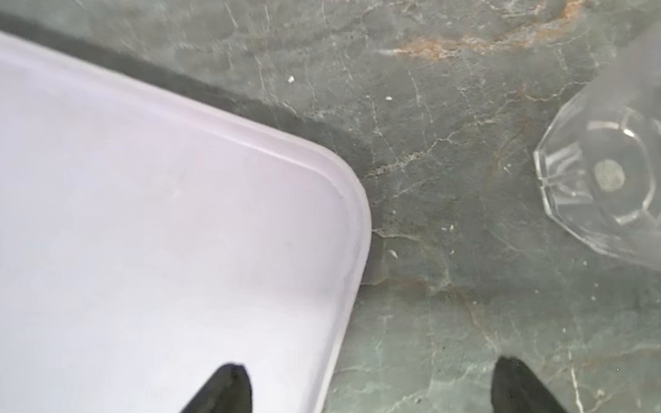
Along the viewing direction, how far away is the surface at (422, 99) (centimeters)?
18.8 cm.

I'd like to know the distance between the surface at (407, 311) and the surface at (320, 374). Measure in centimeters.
4.3 cm.

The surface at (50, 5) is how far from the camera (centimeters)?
20.3 cm.

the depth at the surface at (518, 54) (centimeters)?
18.6 cm.

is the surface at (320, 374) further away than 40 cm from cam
No.

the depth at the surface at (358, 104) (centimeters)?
19.0 cm.

